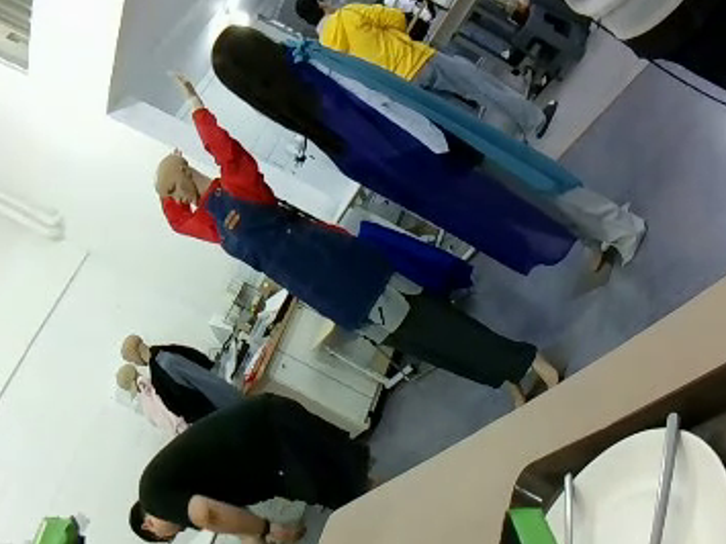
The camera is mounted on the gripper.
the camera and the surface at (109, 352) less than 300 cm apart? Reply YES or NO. NO
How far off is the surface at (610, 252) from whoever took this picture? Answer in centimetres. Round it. Roughly 260 cm from the viewpoint.
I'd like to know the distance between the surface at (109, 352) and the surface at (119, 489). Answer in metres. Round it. I'd say 1.01 m.
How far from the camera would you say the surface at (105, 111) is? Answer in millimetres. It's about 4348 mm away.
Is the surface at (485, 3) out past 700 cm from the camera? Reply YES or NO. NO
